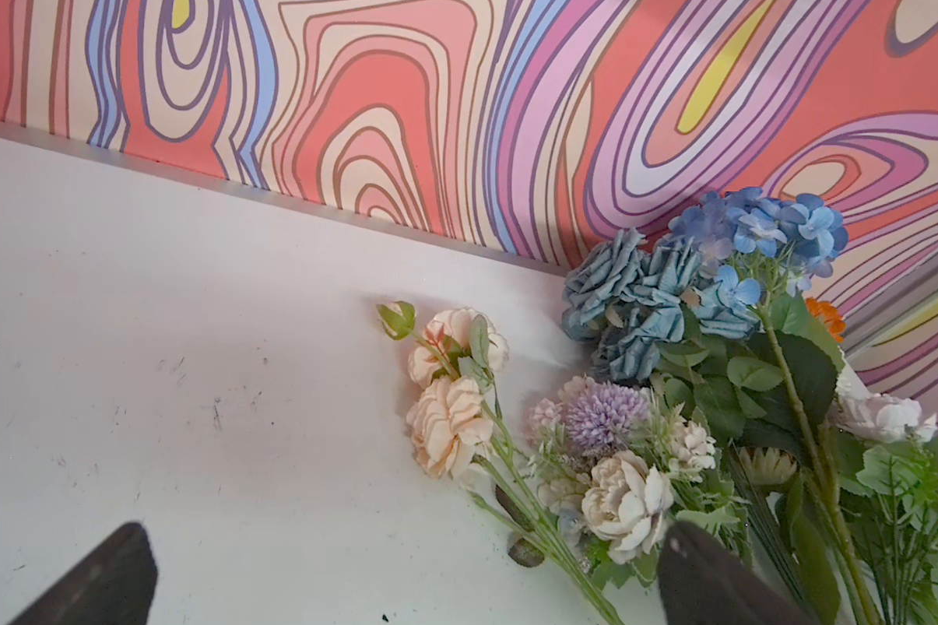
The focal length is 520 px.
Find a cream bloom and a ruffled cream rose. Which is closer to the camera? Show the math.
Cream bloom: at (627, 501), depth ≈ 32.4 cm
Ruffled cream rose: at (450, 426), depth ≈ 36.3 cm
Depths: 32.4 < 36.3
Answer: cream bloom
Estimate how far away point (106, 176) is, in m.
0.446
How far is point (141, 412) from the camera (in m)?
0.329
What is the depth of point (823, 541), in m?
0.430
